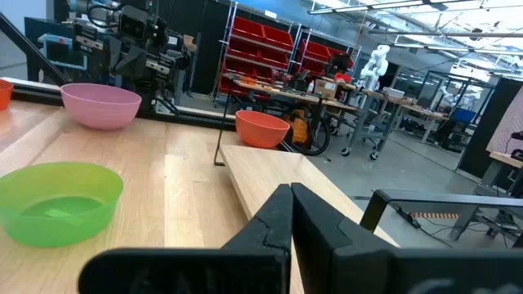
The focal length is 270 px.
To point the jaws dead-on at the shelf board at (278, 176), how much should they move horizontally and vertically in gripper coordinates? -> Shift 0.015 m right and 0.152 m down.
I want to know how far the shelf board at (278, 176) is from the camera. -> 0.460 m or so.
